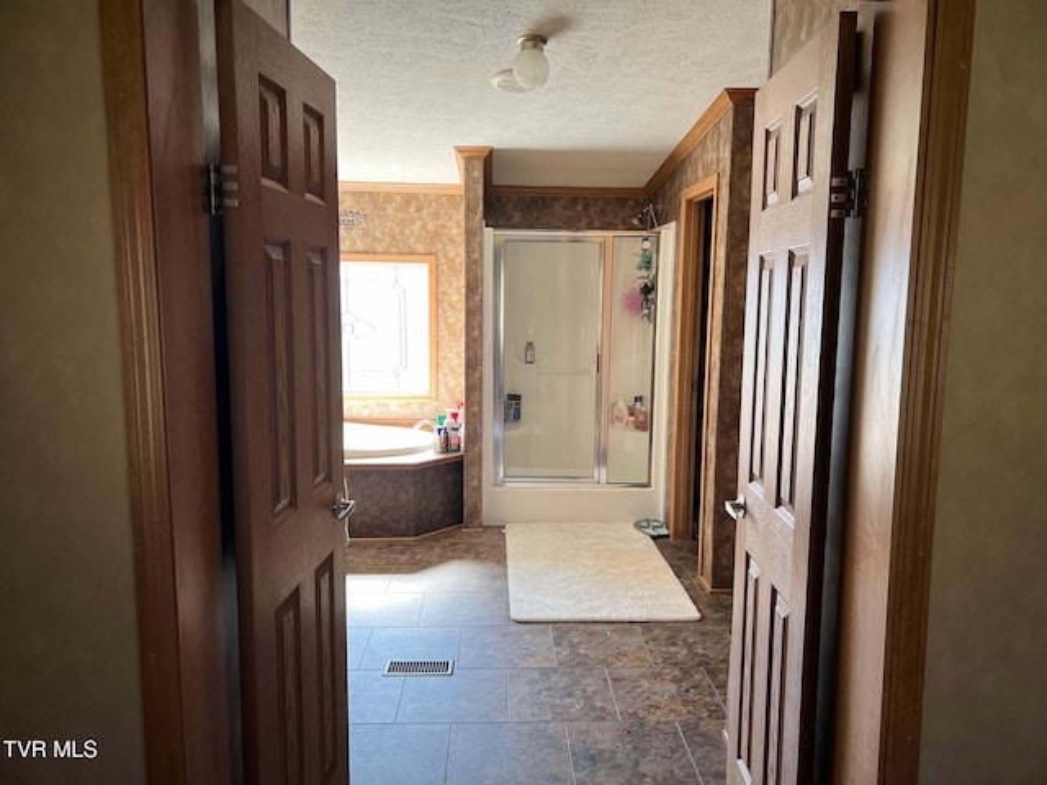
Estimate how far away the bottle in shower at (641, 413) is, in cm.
485.2
